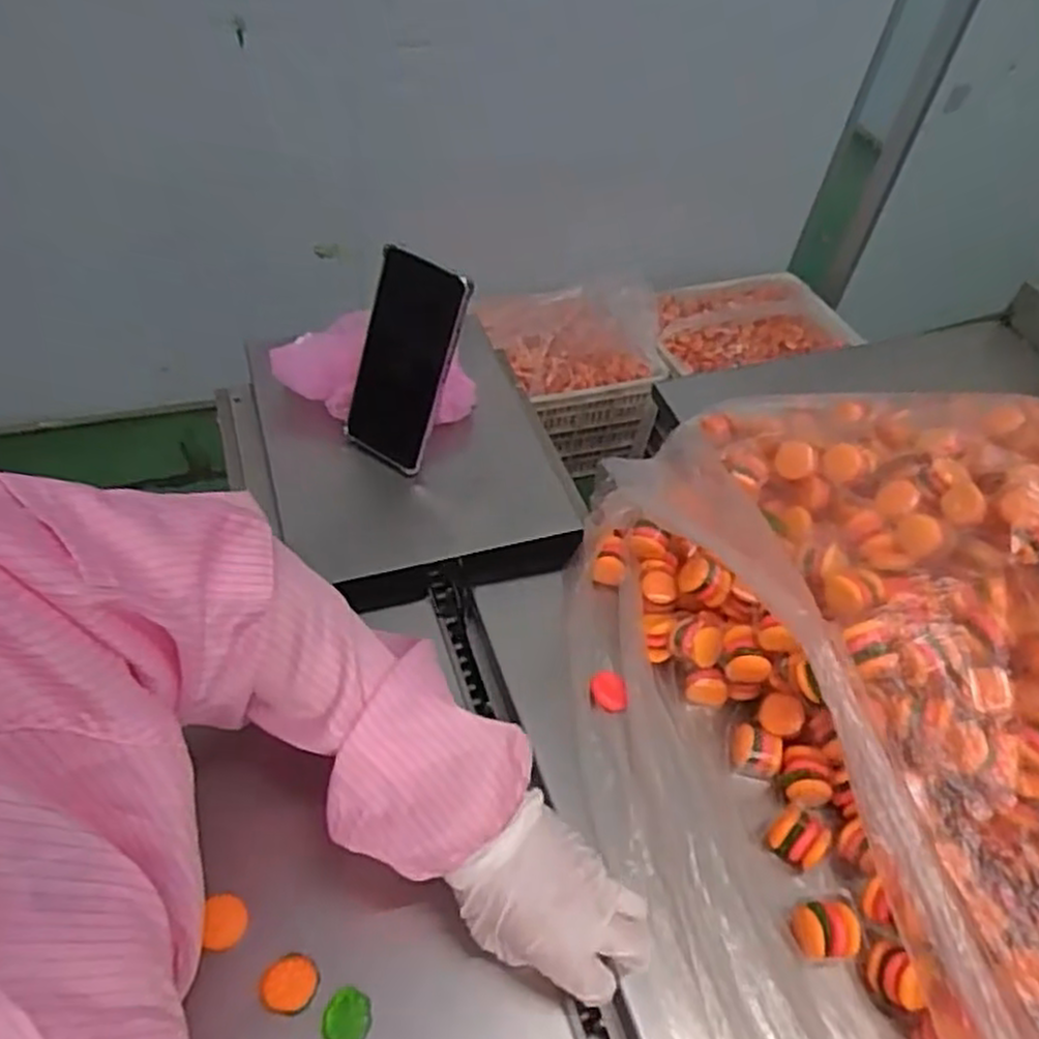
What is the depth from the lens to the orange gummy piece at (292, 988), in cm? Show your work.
Edges: (289, 953), (289, 1015)
True size across the view ≈ 3.4 cm
Size in the image = 1015 - 953 = 62 px
Focal length ≈ 790 px
Depth = focal length × true size / size in the image = 790 × 3.4 / 62 = 43.3 cm
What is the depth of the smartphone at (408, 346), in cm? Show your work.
Edges: (431, 262), (374, 457)
True size across the view ≈ 16.4 cm
Size in the image = √((431 - 374)² + (457 - 262)²) = 203 px
Depth = focal length × true size / size in the image = 790 × 16.4 / 203 = 63.8 cm
